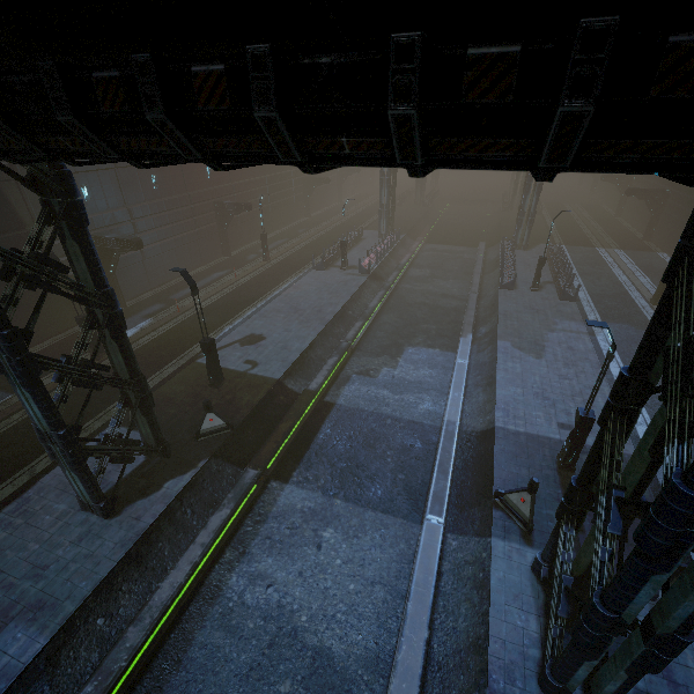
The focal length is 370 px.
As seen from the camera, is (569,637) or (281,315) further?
(281,315)

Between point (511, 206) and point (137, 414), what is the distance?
54.1 metres

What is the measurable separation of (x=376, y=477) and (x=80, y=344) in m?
10.8

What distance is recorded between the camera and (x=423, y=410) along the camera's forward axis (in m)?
17.6

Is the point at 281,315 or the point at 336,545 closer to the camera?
the point at 336,545

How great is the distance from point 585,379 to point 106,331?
786 inches

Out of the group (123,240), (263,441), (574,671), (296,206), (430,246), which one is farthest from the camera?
(296,206)

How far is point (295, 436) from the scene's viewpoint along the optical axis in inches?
631

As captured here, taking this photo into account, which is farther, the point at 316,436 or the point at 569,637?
the point at 316,436

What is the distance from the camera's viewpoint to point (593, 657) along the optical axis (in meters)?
6.72

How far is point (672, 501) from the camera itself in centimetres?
466

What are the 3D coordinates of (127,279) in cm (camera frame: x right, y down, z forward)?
(-1541, -475, 2619)

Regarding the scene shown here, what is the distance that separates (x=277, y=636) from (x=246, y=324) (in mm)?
16712

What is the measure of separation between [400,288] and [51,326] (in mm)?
23876

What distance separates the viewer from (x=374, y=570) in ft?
36.9

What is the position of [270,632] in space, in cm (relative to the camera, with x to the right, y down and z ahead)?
(-208, 770, 992)

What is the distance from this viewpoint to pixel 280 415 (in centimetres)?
1709

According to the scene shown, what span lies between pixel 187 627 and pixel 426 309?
22565mm

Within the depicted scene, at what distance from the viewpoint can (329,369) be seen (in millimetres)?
19368

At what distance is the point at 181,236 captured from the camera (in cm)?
2987

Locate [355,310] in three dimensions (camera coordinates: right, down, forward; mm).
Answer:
(623, -2592, 26422)

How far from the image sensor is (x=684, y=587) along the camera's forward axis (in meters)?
5.43

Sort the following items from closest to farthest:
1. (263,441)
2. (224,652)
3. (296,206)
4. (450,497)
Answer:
(224,652) < (450,497) < (263,441) < (296,206)
